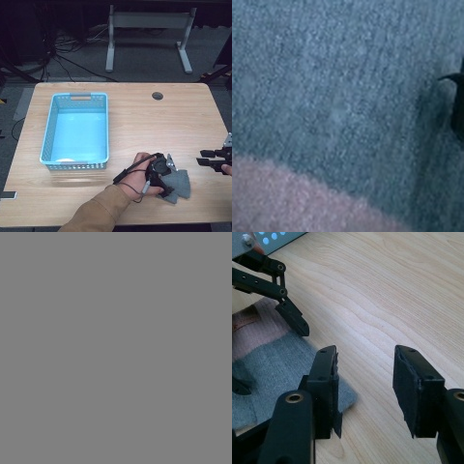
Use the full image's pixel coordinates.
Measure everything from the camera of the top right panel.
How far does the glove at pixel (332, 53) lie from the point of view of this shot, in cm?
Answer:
Looks like 10.8cm.
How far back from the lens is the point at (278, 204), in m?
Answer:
That's 0.098m.
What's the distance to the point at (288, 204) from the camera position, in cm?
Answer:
The camera is 9.9cm from the point at (288, 204).
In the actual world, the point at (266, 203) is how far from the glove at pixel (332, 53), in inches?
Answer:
approx 1.6in
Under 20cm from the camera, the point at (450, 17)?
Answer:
yes
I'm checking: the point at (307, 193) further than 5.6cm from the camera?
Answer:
yes
